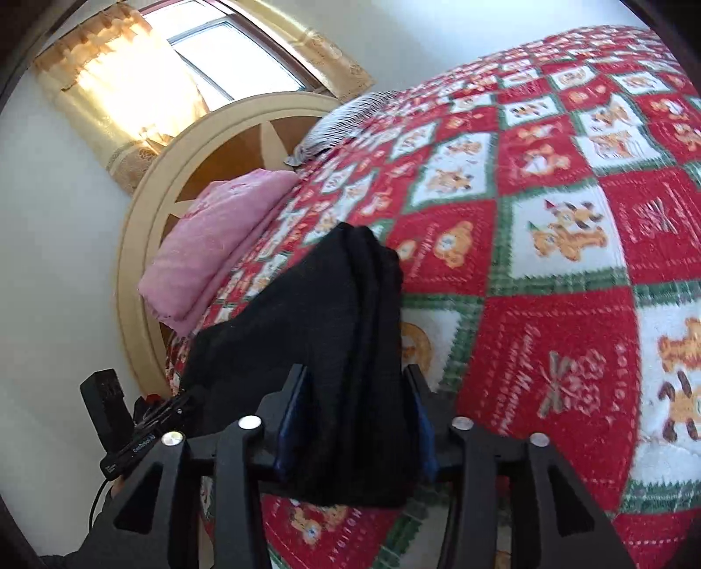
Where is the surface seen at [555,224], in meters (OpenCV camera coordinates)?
(0.119, -0.045, 0.121)

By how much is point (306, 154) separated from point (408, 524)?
4.030 feet

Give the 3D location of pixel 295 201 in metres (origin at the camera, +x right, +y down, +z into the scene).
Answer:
(-0.147, -0.251, 0.641)

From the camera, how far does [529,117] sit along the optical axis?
0.668ft

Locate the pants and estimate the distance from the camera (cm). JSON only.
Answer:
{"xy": [333, 333], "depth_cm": 12.7}

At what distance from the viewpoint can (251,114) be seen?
1.01 metres

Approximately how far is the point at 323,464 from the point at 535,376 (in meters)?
0.10

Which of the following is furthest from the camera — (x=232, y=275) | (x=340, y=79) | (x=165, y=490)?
(x=340, y=79)

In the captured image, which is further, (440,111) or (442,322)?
(440,111)

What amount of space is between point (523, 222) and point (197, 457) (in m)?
0.20

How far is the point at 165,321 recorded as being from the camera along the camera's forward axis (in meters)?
0.60

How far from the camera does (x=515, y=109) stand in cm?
23.2

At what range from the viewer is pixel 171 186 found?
825 millimetres

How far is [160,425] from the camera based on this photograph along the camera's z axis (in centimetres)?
18.4

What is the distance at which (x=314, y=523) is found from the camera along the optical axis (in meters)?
0.11

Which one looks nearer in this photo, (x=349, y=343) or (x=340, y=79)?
(x=349, y=343)

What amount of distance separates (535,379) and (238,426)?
11.2 cm

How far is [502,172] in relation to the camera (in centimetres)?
18.1

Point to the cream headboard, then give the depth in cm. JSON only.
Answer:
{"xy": [210, 145], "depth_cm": 90.7}
